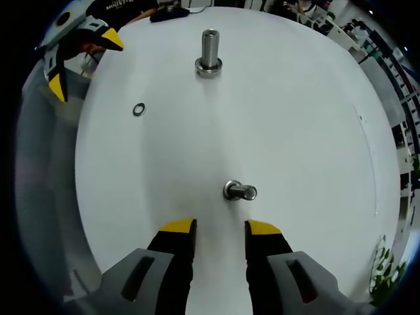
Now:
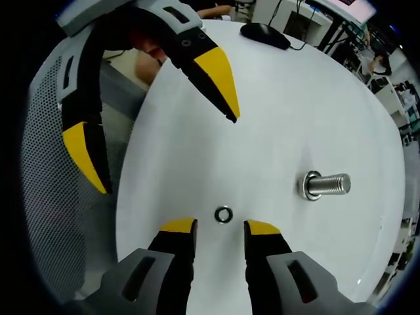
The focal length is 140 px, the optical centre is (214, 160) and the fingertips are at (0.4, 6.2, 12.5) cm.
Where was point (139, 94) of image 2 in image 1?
[85, 81]
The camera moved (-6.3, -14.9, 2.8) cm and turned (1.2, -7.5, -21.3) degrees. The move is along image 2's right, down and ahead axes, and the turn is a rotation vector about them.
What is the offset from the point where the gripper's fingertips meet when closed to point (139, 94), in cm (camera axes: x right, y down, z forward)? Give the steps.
Same point in image 1: (85, 81)
Lens distortion: too large to triangulate
Depth ≈ 16.0 cm
Right of the camera ≈ -10.6 cm
Down from the camera ≈ -9.3 cm
From the fingertips = (right, down, depth) − fingertips = (-10.6, -9.3, 16.0) − (0.4, 6.2, 12.5) = (-11.0, -15.5, 3.5) cm
Is that point where the fingertips would close? no
